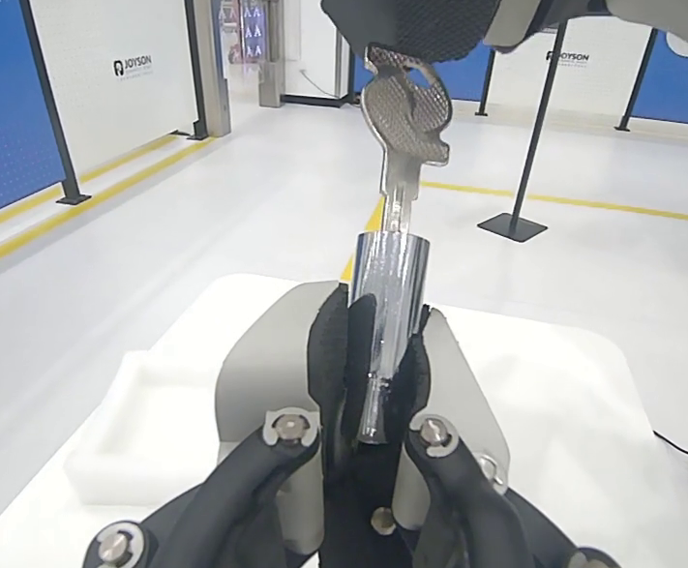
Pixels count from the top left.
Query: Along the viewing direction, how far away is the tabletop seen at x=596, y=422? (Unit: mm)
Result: The tabletop seen at x=596, y=422 sits about 502 millimeters away.
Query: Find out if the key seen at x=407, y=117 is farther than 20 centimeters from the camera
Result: no
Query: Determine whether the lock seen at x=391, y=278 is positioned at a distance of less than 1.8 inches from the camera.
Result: no
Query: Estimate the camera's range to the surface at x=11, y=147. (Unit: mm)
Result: Close to 2225 millimeters.
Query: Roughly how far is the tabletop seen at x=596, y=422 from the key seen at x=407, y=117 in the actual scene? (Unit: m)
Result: My estimate is 0.50 meters.
